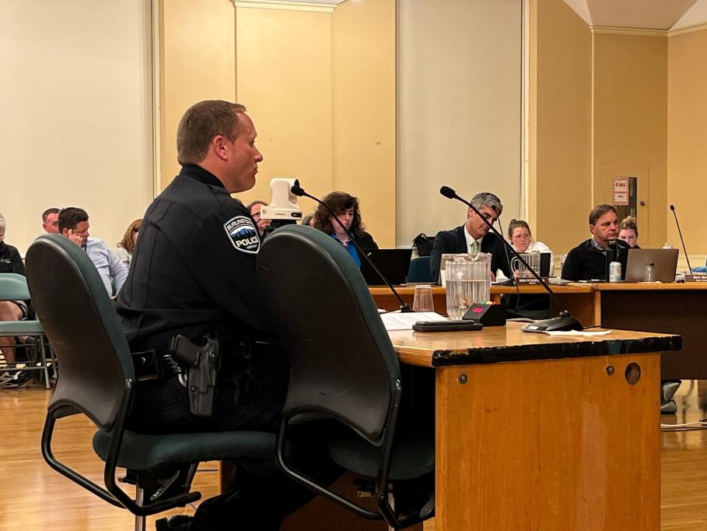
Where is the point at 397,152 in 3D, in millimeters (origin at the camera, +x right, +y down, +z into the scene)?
(417, -1058, 8956)

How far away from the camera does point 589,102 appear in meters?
9.42

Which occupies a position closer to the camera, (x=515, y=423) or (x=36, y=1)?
(x=515, y=423)

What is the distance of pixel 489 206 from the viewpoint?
212 inches

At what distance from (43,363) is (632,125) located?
6.17m

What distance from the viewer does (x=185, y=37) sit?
8.16 metres

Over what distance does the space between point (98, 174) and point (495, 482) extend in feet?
22.7

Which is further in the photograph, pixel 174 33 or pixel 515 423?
pixel 174 33

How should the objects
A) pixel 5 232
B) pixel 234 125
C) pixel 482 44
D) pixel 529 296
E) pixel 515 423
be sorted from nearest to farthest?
pixel 515 423, pixel 234 125, pixel 529 296, pixel 5 232, pixel 482 44

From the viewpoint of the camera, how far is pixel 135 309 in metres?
2.13

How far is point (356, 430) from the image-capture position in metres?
1.82

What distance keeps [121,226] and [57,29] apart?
174 cm

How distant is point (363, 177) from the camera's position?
28.8 ft

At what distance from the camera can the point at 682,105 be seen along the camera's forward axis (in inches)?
376

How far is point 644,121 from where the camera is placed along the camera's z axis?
31.4ft

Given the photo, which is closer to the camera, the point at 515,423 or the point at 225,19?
the point at 515,423

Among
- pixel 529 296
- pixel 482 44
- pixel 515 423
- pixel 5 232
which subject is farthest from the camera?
pixel 482 44

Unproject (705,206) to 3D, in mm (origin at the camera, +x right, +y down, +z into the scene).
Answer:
(3433, -574, 9270)

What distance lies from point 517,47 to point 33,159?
468 centimetres

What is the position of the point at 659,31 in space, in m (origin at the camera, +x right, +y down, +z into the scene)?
(3.10, -2.36, 9.59)

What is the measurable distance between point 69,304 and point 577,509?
114cm

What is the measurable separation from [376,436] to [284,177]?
6822 millimetres

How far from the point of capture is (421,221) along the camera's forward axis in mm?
8995
